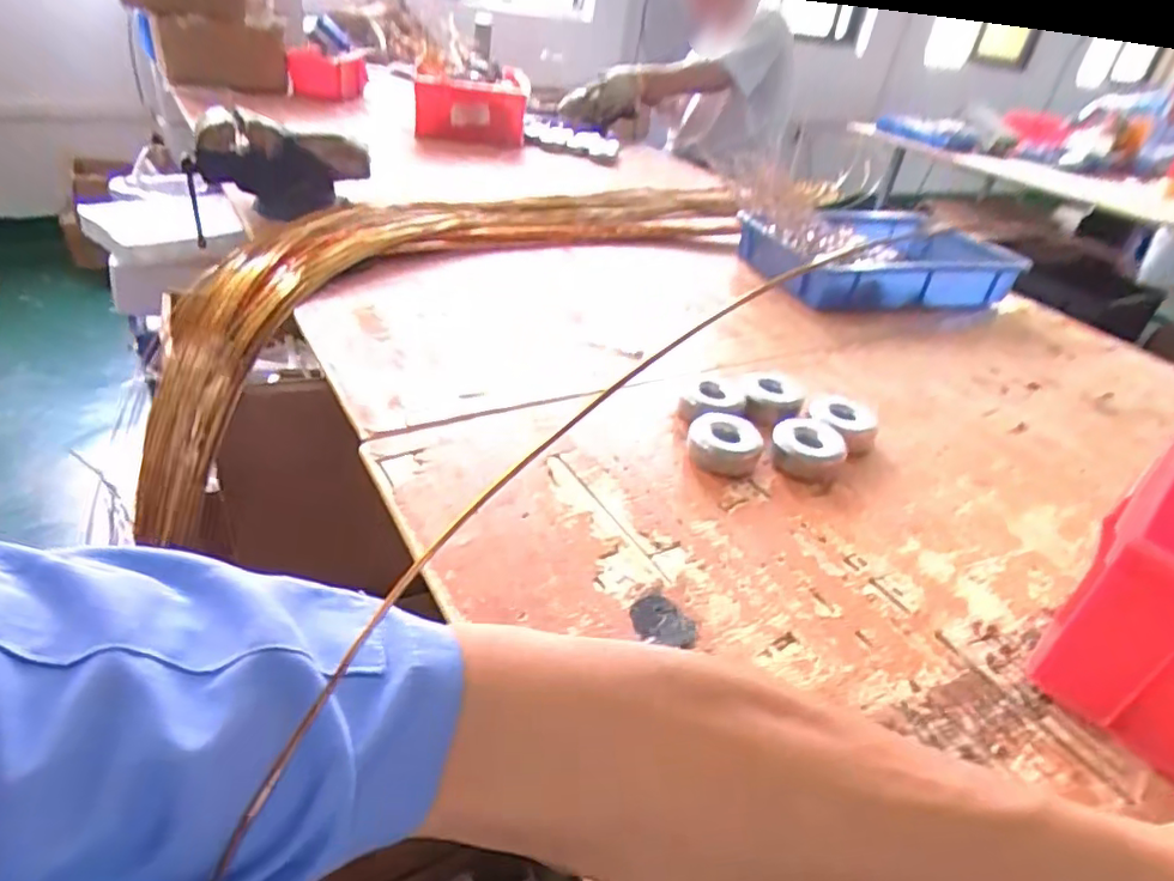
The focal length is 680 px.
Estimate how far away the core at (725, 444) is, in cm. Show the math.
Edges: (686, 443), (764, 443)
Actual span ≈ 7.9 cm
Apparent span = 764 - 686 = 78 px
Depth = focal length * actual span / apparent span = 680 * 7.9 / 78 = 68.9 cm
